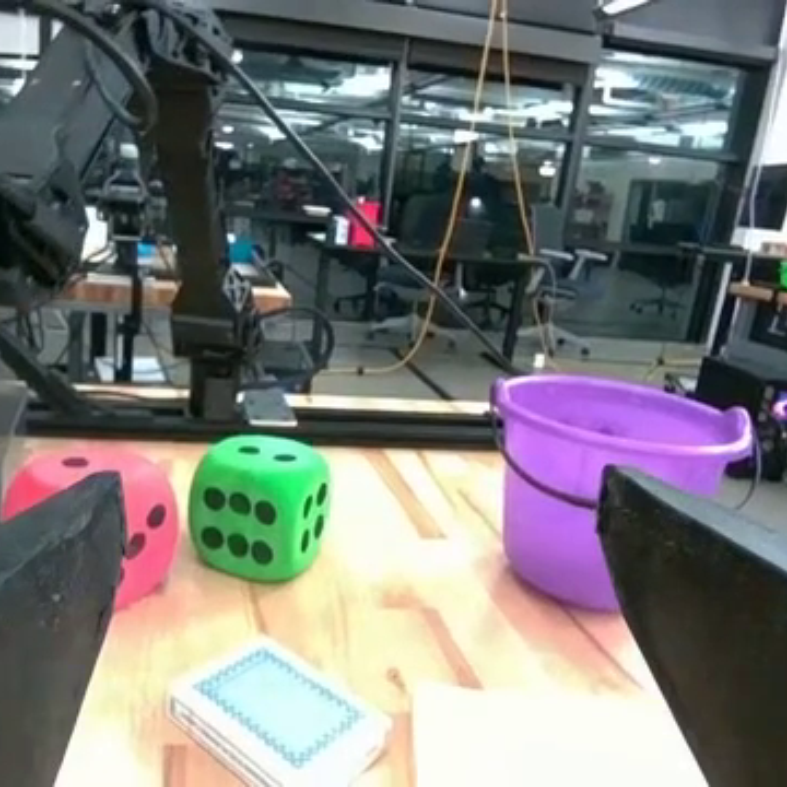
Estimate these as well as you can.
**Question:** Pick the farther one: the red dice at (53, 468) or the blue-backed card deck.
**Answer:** The red dice

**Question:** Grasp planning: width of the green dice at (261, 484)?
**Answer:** 9.8 cm

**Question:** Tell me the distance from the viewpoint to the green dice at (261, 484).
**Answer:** 46.4 cm

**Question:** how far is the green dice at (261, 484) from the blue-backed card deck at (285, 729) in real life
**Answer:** 16.5 cm

